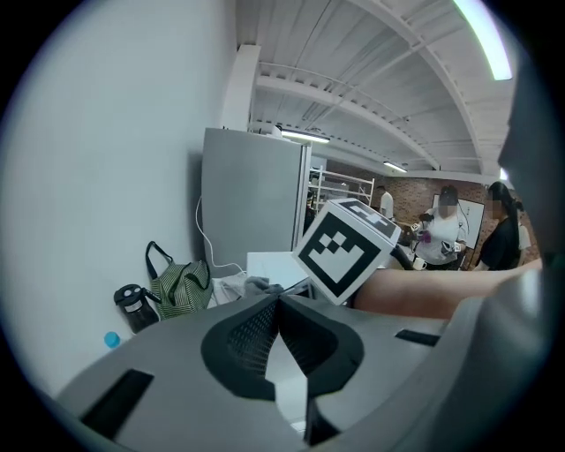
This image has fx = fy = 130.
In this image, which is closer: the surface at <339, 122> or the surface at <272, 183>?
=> the surface at <272, 183>
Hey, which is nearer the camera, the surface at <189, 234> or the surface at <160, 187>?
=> the surface at <160, 187>
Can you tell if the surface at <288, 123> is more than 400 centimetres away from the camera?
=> nope
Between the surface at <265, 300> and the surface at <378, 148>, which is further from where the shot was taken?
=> the surface at <378, 148>
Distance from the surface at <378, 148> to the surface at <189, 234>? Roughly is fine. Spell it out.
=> four hundred thirty-three centimetres
